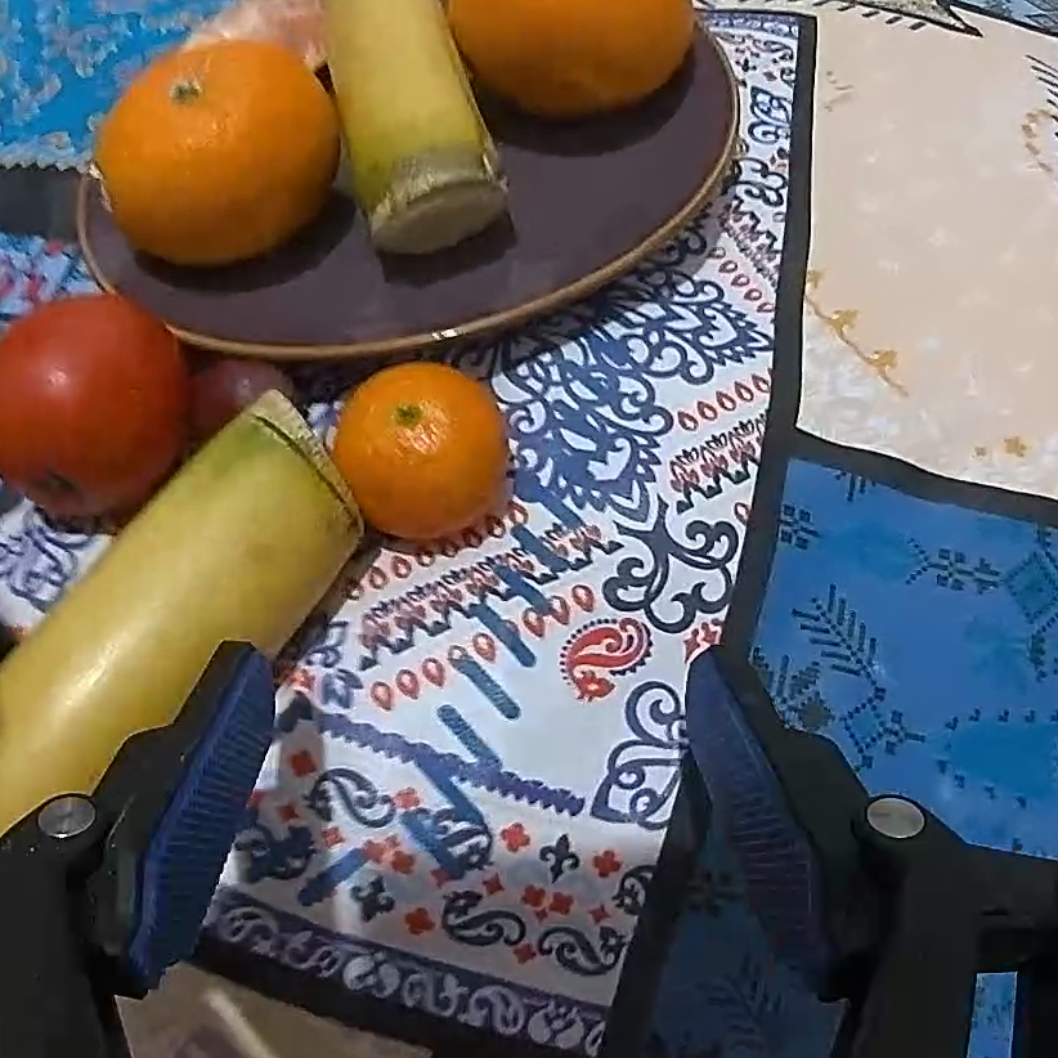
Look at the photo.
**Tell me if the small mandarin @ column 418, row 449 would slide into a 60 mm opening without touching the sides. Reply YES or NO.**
YES.

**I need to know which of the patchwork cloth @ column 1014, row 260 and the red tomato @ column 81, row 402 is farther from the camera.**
The patchwork cloth is more distant.

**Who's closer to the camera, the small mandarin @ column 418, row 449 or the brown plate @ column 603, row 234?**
That would be the small mandarin.

